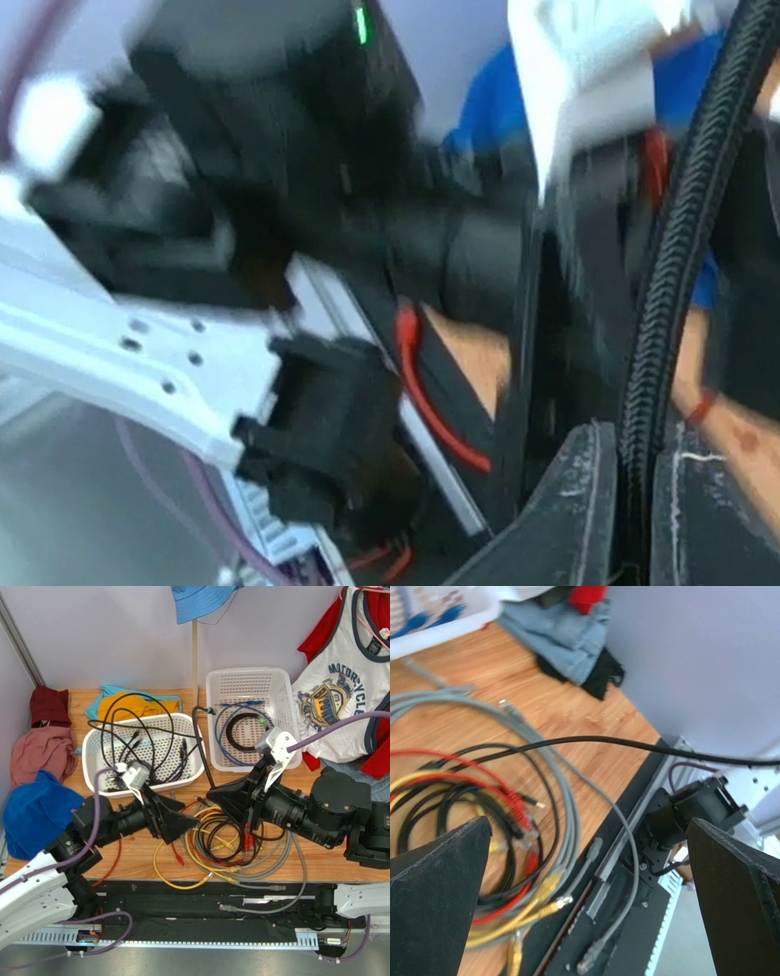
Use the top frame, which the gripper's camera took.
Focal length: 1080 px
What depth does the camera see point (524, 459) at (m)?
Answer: 0.28 meters
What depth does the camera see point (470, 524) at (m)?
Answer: 0.64 meters
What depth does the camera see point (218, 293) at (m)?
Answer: 0.38 meters
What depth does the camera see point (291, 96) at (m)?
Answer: 0.31 meters
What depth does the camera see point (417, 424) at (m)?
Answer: 0.70 meters
